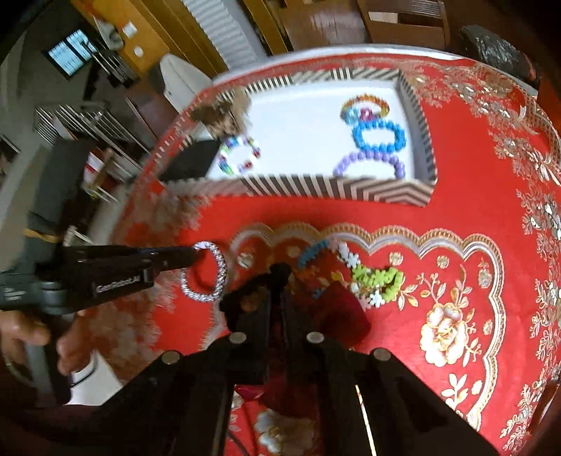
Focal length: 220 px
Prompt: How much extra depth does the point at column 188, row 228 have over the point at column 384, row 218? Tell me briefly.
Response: by 91 mm

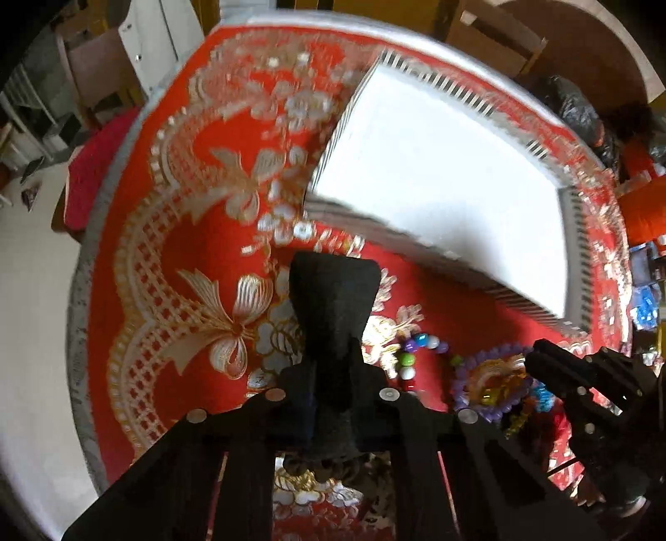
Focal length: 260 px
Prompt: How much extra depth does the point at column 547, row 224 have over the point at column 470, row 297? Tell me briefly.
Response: by 44 mm

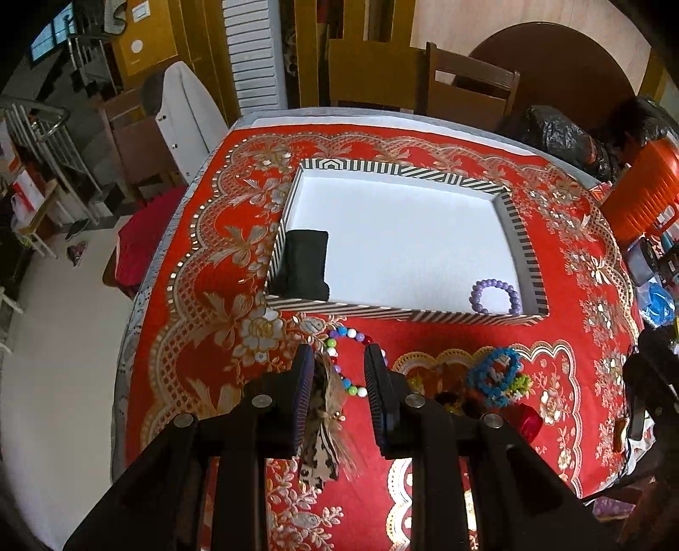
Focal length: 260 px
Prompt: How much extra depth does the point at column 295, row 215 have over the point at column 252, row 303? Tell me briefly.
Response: by 59 mm

